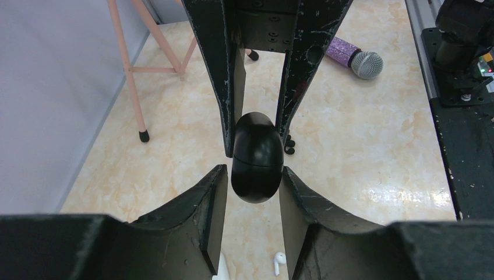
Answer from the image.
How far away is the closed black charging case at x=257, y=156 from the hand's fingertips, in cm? 3.9
